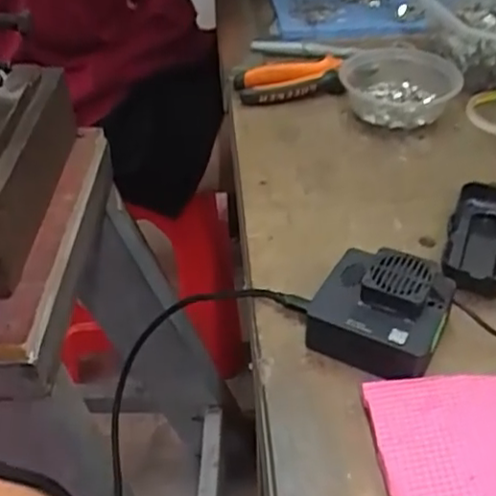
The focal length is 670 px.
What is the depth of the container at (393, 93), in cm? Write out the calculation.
Edges: (340, 79), (464, 80)
Actual size ≈ 12.4 cm
Size in pixels = √((464 - 340)² + (80 - 79)²) = 124 px
Depth = focal length × actual size / size in pixels = 670 × 12.4 / 124 = 67.0 cm
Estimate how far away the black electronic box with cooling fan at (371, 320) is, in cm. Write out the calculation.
Edges: (320, 286), (441, 335)
Actual size ≈ 8.3 cm
Size in pixels = √((441 - 320)² + (335 - 286)²) = 131 px
Depth = focal length × actual size / size in pixels = 670 × 8.3 / 131 = 42.5 cm
